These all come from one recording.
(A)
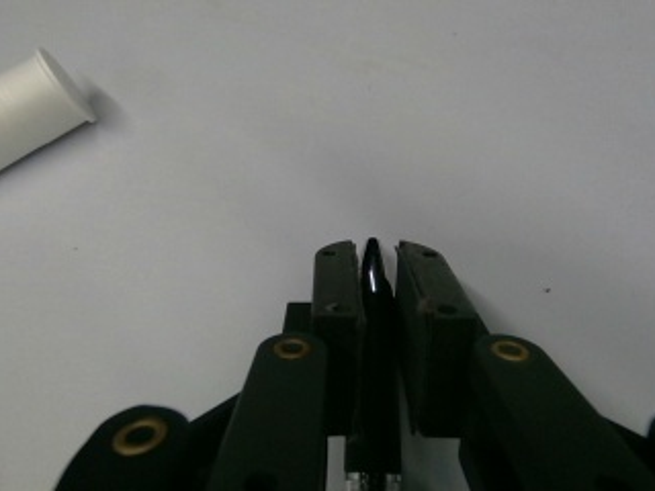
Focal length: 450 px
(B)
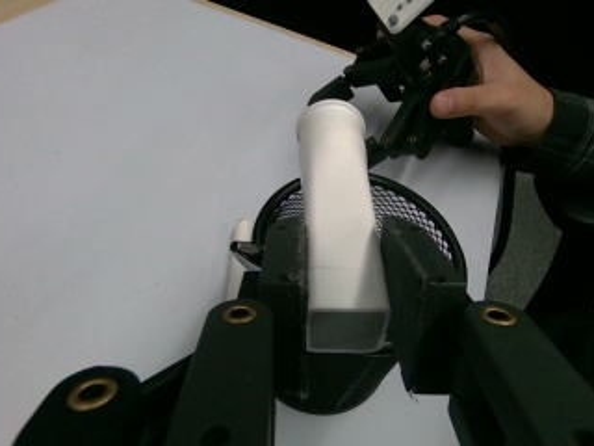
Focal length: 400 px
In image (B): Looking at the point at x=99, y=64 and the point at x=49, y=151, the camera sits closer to the point at x=49, y=151.
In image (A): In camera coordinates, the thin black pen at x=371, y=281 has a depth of 9.5 cm.
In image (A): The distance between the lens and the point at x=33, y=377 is 11.9 cm.
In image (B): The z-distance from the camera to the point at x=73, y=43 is 40.5 cm.
